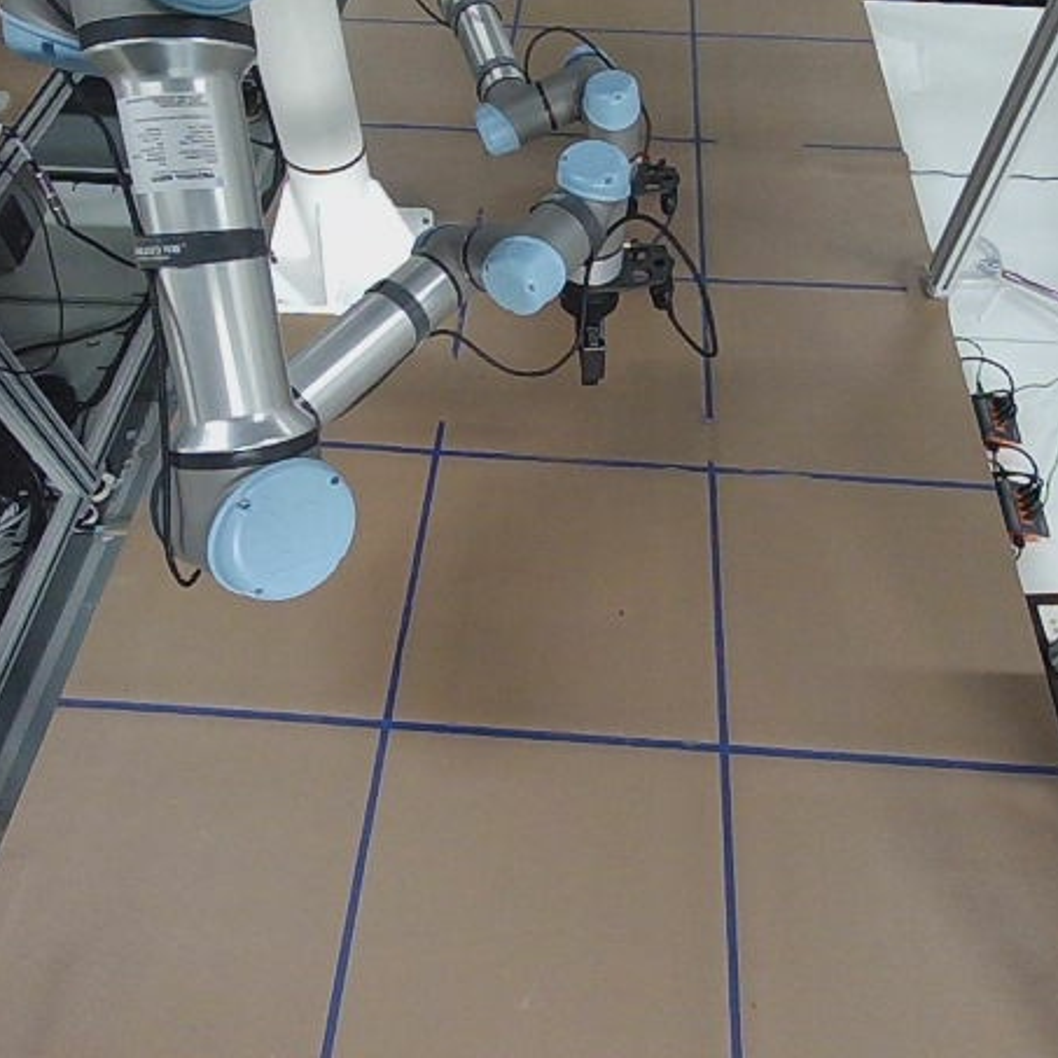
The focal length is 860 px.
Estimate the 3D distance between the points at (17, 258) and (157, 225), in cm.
237.5
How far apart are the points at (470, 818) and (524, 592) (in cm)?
28.7
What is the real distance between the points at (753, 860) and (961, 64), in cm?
195.2
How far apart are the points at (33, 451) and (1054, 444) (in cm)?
207.8
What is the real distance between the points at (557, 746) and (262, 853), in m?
0.342
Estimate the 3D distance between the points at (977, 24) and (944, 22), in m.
0.086
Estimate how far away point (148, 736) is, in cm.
101.4
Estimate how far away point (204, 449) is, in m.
0.641
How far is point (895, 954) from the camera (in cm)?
88.6
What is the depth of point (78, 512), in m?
2.095
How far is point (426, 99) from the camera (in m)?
1.774
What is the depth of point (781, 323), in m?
1.406
